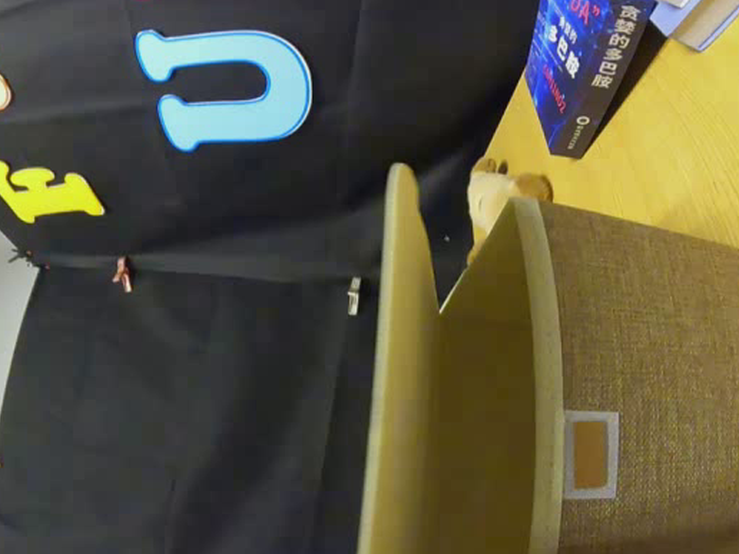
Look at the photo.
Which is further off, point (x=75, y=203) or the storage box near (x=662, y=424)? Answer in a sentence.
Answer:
Out of point (x=75, y=203) and the storage box near (x=662, y=424), the one further from the camera is point (x=75, y=203).
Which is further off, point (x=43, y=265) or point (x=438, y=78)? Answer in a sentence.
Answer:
Out of point (x=43, y=265) and point (x=438, y=78), the one further from the camera is point (x=43, y=265).
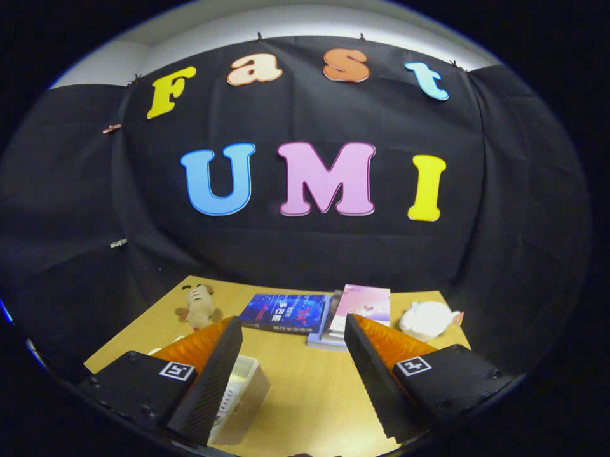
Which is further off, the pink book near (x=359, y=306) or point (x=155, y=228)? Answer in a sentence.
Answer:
Out of the pink book near (x=359, y=306) and point (x=155, y=228), the one further from the camera is point (x=155, y=228).
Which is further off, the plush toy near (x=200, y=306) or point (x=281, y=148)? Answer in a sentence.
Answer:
Out of the plush toy near (x=200, y=306) and point (x=281, y=148), the one further from the camera is point (x=281, y=148).
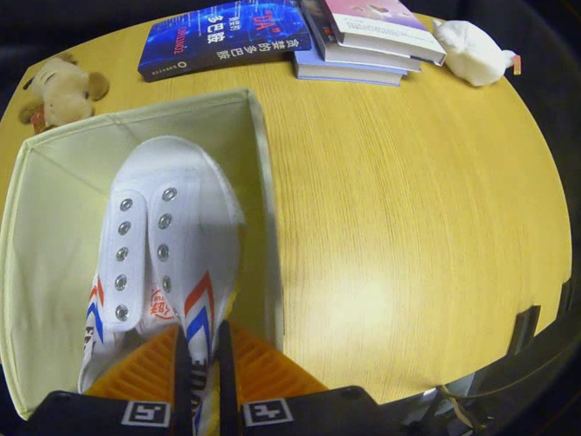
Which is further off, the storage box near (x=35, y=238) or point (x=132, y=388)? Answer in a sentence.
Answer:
Out of the storage box near (x=35, y=238) and point (x=132, y=388), the one further from the camera is the storage box near (x=35, y=238).
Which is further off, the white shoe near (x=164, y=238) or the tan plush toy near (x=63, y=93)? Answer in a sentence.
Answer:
Out of the white shoe near (x=164, y=238) and the tan plush toy near (x=63, y=93), the one further from the camera is the tan plush toy.
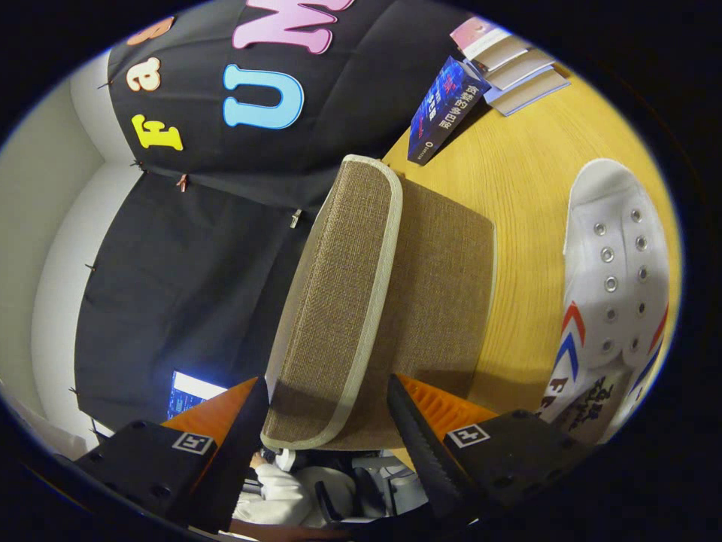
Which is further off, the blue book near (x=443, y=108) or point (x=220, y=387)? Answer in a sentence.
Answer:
Out of the blue book near (x=443, y=108) and point (x=220, y=387), the one further from the camera is point (x=220, y=387).
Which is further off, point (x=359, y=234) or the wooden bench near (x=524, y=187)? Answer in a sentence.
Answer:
Out of point (x=359, y=234) and the wooden bench near (x=524, y=187), the one further from the camera is the wooden bench near (x=524, y=187).
